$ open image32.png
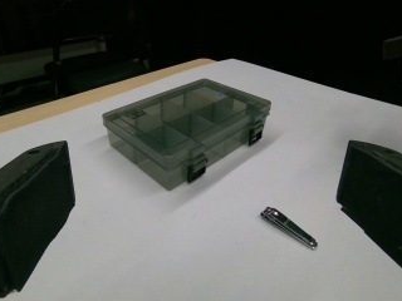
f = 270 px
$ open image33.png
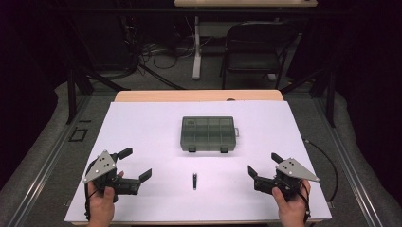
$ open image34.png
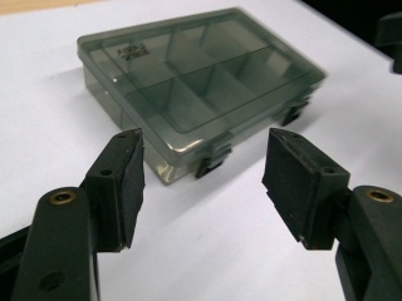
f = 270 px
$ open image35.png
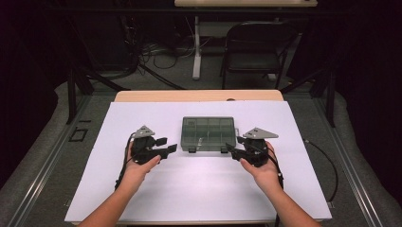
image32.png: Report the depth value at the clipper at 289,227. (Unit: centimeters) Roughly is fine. 27 centimetres
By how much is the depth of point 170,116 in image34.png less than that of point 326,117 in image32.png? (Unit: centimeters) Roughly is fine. 29 centimetres
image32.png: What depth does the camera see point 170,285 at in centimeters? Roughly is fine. 22 centimetres
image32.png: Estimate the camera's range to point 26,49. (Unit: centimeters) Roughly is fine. 153 centimetres
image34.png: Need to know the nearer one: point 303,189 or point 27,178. point 303,189
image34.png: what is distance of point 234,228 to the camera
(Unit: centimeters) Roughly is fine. 20 centimetres
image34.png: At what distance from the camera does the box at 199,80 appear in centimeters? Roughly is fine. 24 centimetres
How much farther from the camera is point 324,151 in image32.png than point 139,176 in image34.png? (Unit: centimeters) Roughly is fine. 30 centimetres
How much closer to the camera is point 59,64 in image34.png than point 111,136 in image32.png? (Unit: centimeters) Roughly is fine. 10 centimetres
